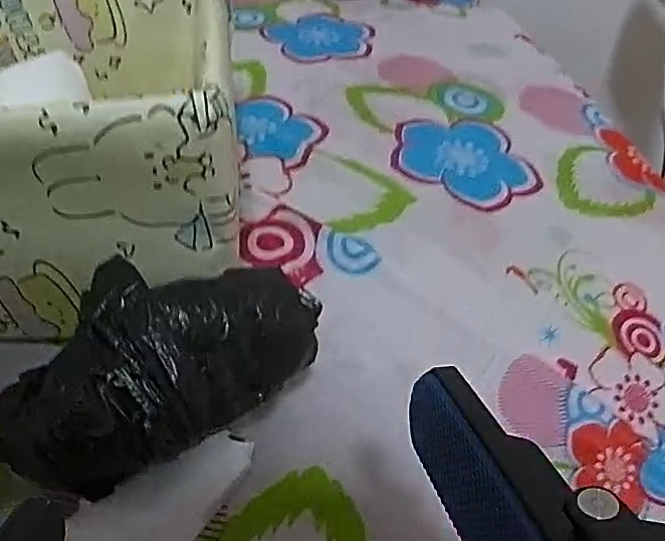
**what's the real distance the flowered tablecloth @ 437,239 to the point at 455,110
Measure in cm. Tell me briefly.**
My estimate is 12.2cm.

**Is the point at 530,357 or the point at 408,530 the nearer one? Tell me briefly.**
The point at 408,530, it seems.

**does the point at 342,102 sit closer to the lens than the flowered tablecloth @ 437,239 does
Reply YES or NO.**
NO

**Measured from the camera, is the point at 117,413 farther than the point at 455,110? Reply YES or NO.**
NO

